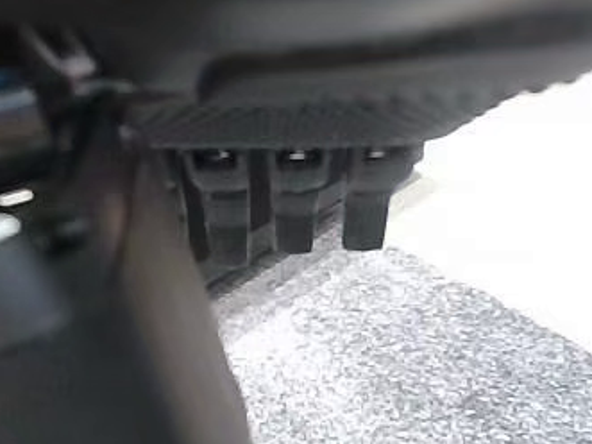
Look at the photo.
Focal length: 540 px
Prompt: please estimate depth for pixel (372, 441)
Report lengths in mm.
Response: Around 456 millimetres

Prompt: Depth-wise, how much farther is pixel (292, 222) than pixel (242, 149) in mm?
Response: Around 38 millimetres

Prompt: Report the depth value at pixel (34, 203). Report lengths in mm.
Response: Around 56 millimetres

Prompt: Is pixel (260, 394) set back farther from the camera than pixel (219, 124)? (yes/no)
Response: Yes

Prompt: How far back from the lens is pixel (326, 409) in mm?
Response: Around 485 millimetres

